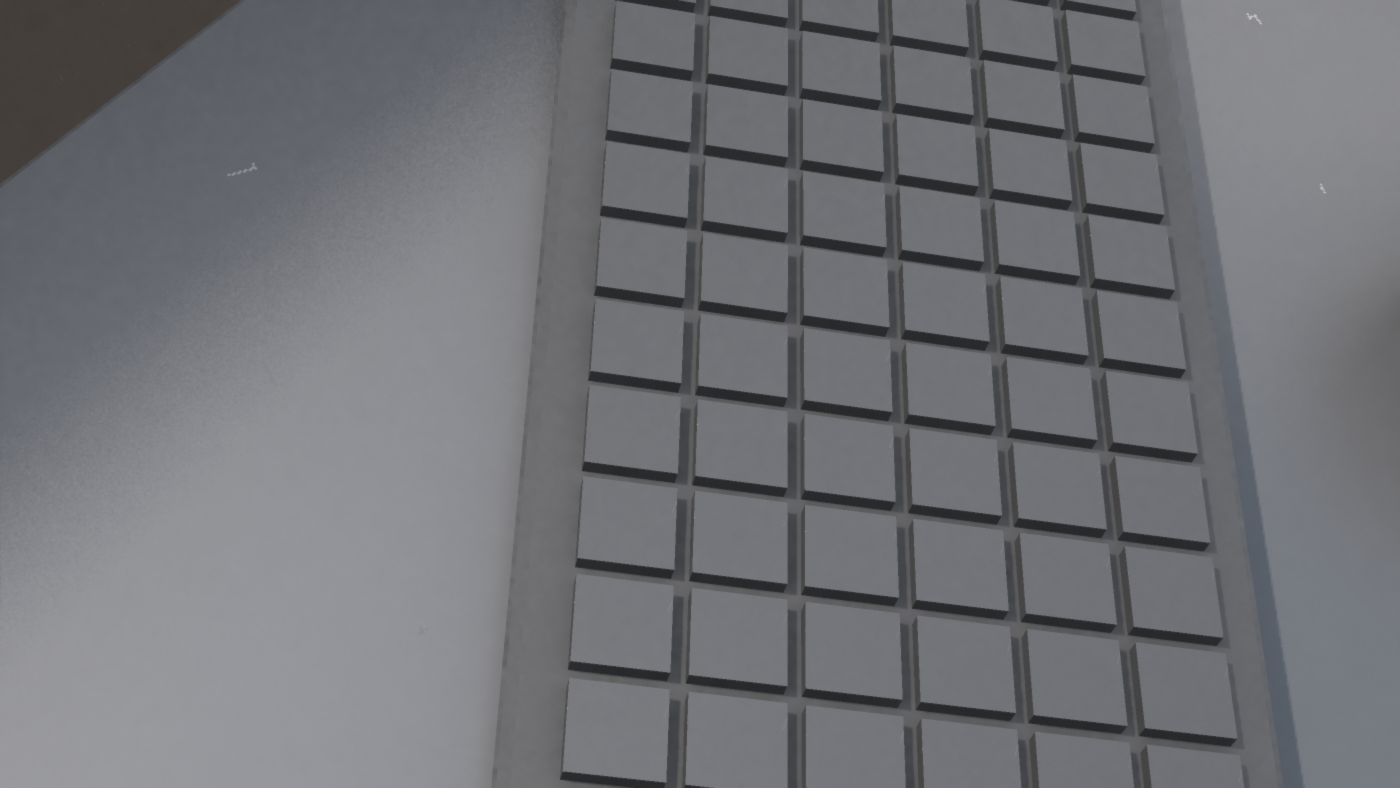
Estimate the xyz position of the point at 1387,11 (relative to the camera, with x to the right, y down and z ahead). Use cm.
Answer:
(16.0, -8.9, 49.1)

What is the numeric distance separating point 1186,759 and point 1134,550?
40mm

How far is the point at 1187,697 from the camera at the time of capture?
34.9 centimetres

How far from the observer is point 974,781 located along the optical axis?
0.33 meters

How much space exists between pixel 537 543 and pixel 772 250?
78 millimetres

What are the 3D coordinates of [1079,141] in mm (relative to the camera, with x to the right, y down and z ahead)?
(77, -51, 425)

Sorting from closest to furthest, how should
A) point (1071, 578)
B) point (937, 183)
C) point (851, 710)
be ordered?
point (851, 710) < point (1071, 578) < point (937, 183)

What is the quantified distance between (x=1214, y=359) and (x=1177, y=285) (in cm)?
1.8

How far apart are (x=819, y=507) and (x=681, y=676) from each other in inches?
1.59

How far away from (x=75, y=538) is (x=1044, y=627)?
162 millimetres

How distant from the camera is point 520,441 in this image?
374 mm

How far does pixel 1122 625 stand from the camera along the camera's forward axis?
1.177 ft

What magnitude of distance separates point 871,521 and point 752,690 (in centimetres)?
3.9

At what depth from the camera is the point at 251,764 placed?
1.078 ft

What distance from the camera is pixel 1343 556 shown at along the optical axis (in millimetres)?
395

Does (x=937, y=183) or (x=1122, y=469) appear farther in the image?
(x=937, y=183)

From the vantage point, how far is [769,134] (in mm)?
406

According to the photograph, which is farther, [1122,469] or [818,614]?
[1122,469]

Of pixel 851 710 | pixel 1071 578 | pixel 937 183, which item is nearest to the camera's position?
pixel 851 710

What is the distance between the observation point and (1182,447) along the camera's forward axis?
1.247 ft

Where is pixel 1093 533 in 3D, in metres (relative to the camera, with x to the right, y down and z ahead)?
(0.069, 0.024, 0.367)

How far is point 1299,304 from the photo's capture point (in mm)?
430
